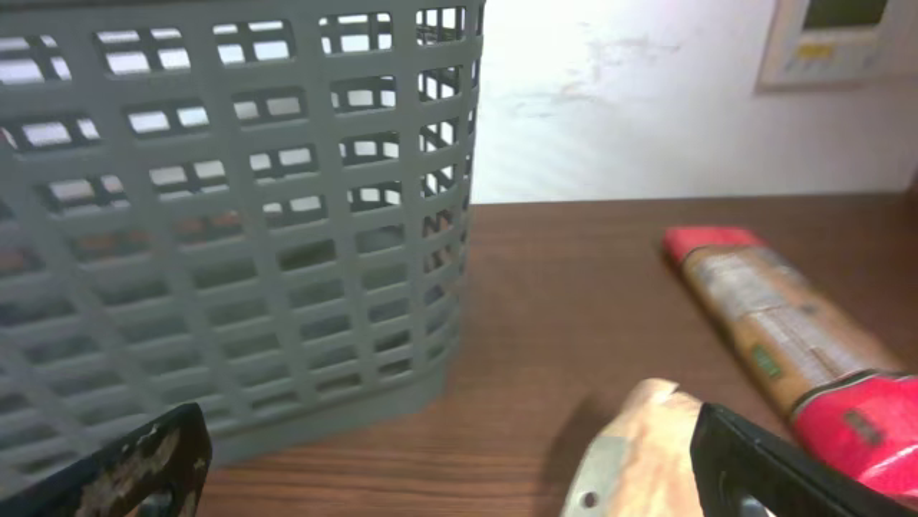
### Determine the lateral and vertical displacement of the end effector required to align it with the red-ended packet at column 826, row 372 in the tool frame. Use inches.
right 9.1 inches; down 4.4 inches

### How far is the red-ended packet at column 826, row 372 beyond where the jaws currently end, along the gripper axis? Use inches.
6.3 inches

